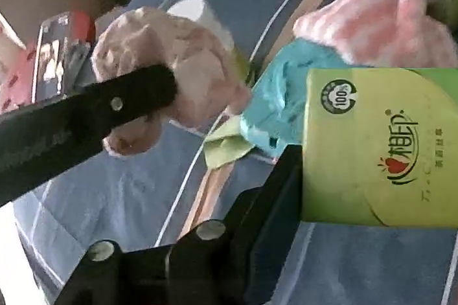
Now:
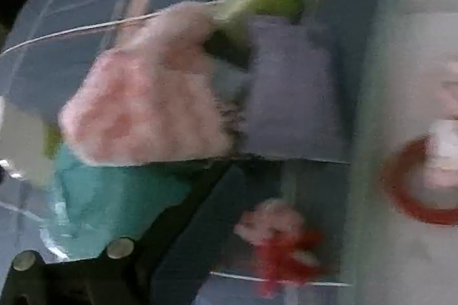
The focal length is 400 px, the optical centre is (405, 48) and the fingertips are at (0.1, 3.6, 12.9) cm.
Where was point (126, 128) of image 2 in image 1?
[392, 38]
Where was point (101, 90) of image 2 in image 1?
[364, 7]
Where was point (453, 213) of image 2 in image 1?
out of view
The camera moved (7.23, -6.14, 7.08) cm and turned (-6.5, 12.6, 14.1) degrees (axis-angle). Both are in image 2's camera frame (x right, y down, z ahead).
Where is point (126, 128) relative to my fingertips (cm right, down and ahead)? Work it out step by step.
Match in image 1: (392, 38)
Lens distortion: too large to triangulate
Estimated depth ≈ 15.4 cm
Right of the camera ≈ -13.4 cm
Down from the camera ≈ 3.8 cm
Offset = (right, down, depth) - fingertips = (-13.4, 3.8, 15.4) - (0.1, 3.6, 12.9) = (-13.5, 0.2, 2.5) cm
Between the fingers? no
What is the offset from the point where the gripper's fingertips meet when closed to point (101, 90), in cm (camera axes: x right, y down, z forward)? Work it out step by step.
Match in image 1: (364, 7)
Lens distortion: too large to triangulate
Estimated depth ≈ 16.3 cm
Right of the camera ≈ -15.9 cm
Down from the camera ≈ 2.2 cm
Offset = (right, down, depth) - fingertips = (-15.9, 2.2, 16.3) - (0.1, 3.6, 12.9) = (-16.0, -1.4, 3.4) cm
Between the fingers? no
